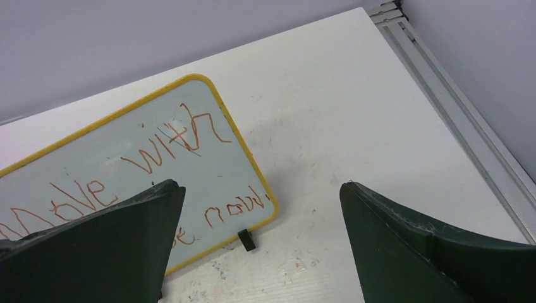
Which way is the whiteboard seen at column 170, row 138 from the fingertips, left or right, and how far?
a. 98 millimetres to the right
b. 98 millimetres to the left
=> b
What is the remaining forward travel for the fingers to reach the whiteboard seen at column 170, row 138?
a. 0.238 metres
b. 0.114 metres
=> b
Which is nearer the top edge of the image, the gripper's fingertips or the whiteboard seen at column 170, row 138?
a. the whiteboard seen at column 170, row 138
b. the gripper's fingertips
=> a
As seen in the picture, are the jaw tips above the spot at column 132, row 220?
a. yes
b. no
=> a
